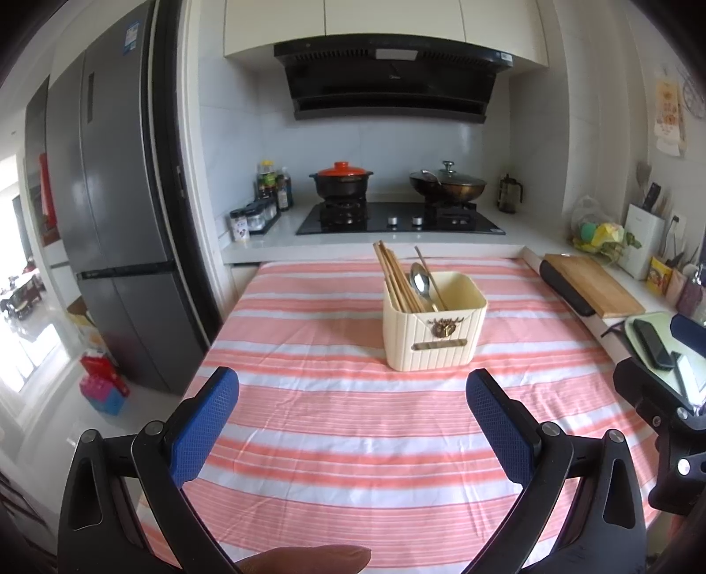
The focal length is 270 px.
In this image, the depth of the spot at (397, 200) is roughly 130.1 centimeters.
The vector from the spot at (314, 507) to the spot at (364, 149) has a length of 133.5 centimeters.
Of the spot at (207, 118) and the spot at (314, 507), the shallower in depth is the spot at (314, 507).
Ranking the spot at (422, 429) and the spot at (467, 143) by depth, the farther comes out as the spot at (467, 143).
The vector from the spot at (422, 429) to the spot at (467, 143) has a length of 131.0 centimeters.
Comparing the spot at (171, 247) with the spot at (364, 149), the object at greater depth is the spot at (364, 149).
